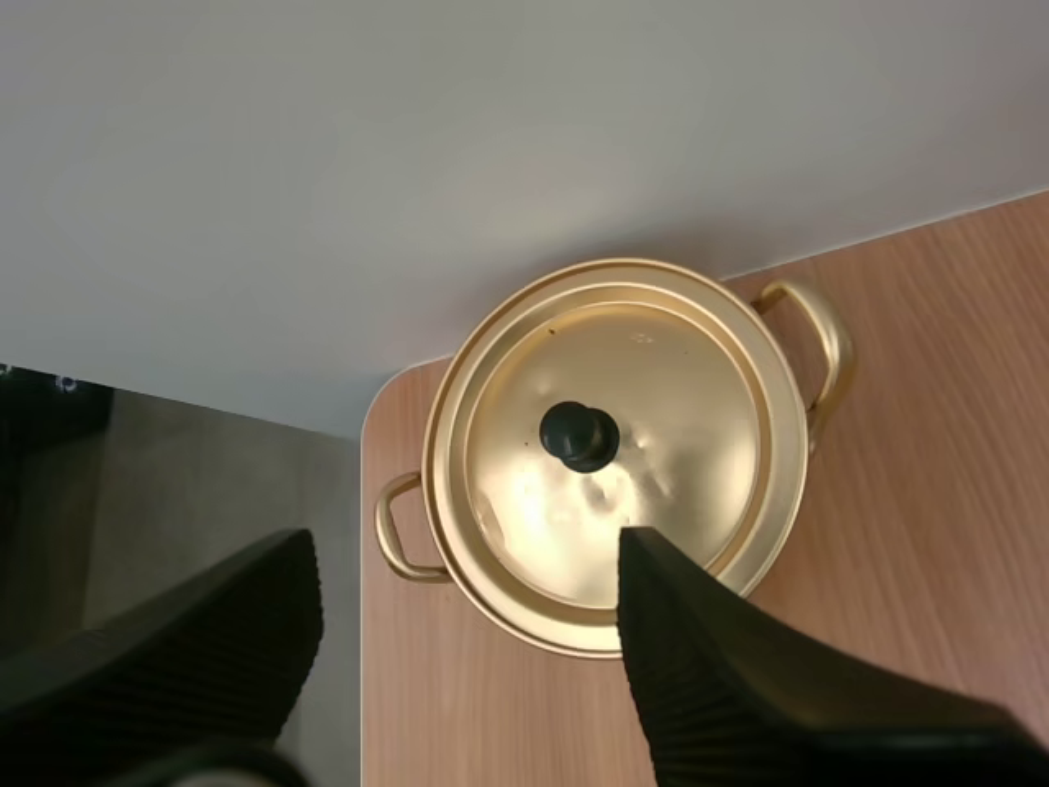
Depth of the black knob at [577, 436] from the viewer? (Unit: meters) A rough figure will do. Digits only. 0.25
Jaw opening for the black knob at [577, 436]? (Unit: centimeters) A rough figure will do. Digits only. 3
